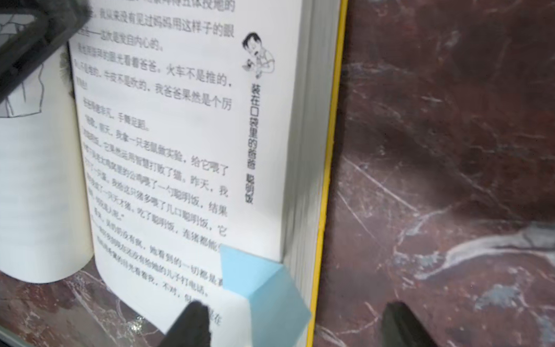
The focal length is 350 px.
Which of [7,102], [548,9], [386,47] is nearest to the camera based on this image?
[548,9]

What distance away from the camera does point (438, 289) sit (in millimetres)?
136

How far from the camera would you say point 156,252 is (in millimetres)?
167

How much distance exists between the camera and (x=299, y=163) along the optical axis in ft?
0.39

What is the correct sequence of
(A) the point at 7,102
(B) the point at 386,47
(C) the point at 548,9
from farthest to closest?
(A) the point at 7,102, (B) the point at 386,47, (C) the point at 548,9

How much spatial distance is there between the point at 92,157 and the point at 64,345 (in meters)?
0.22

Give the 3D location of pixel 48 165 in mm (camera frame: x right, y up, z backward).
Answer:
(-111, 5, -179)

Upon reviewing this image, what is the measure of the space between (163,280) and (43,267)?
0.08 metres

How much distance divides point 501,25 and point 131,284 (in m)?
0.19

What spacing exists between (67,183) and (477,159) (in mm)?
189

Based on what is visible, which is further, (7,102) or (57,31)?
(7,102)

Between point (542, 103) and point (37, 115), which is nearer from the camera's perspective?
point (542, 103)

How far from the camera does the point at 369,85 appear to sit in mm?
120

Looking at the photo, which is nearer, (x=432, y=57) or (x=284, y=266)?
(x=432, y=57)

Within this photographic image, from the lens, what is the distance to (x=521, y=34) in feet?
0.31

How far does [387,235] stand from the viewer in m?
0.14

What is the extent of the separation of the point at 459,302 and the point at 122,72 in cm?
15.2

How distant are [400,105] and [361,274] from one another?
6.9cm

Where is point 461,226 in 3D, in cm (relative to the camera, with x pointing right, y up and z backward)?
(6.4, -1.6, -12.3)

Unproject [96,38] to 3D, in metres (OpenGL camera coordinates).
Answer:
(-0.075, 0.053, -0.144)

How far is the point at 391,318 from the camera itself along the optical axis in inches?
3.72

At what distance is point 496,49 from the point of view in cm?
9.8

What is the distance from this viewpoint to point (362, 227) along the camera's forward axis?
0.468ft
